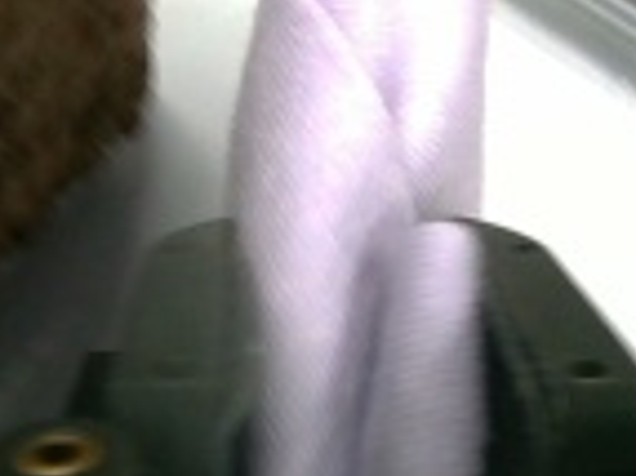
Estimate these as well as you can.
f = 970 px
(1) In this picture, how far from the camera is the pale lilac cloth near column 353, row 353?
Solution: approximately 0.093 m
(2) How far apart, point to point, are the pale lilac cloth near column 353, row 353 and pixel column 438, row 407?
Solution: approximately 0.009 m
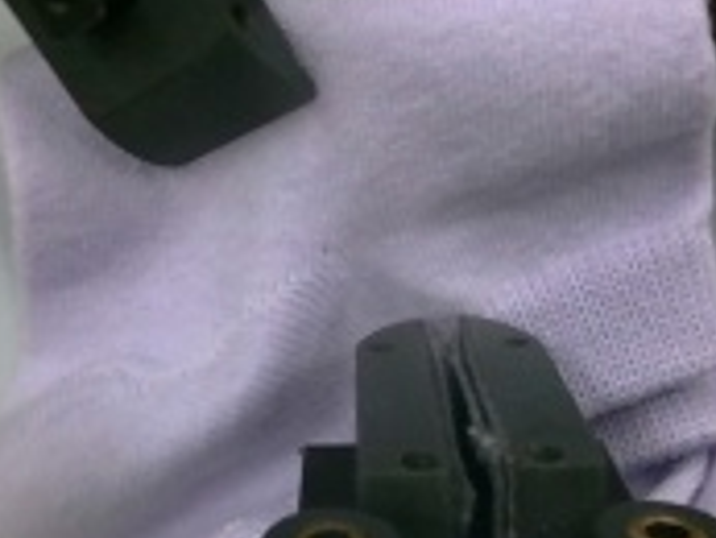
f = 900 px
(3) In this picture, how far from the camera is the ribbed cuff near column 643, row 345?
Solution: approximately 0.089 m
(4) How far apart, point to point, are pixel column 266, row 399 and pixel column 647, row 370?
Solution: approximately 0.039 m
